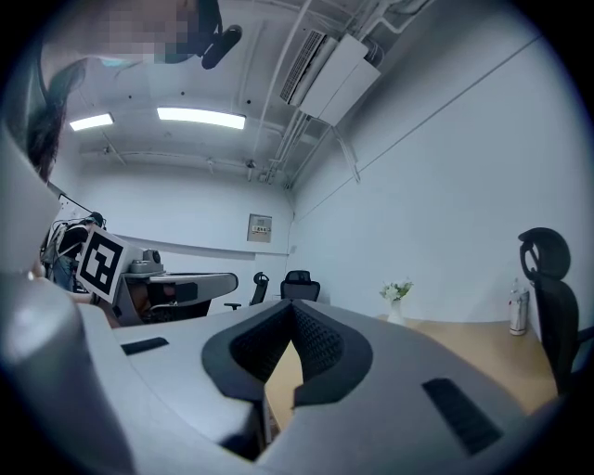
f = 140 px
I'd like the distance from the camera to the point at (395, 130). 91.9cm
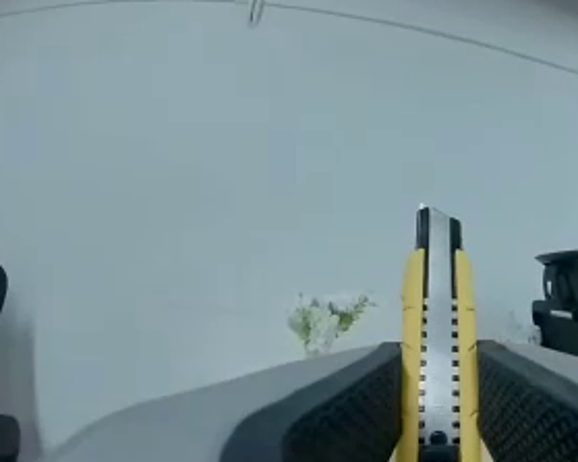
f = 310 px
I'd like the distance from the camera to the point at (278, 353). 101.4cm
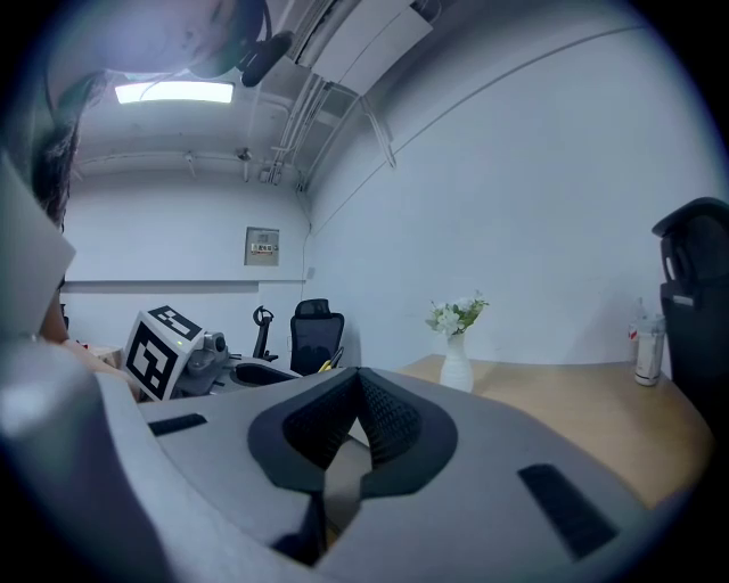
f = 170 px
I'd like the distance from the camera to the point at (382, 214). 123.0cm
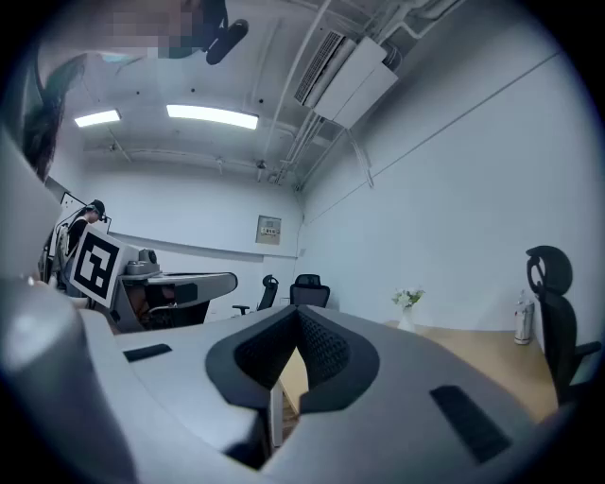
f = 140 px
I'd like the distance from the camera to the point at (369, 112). 137.9cm
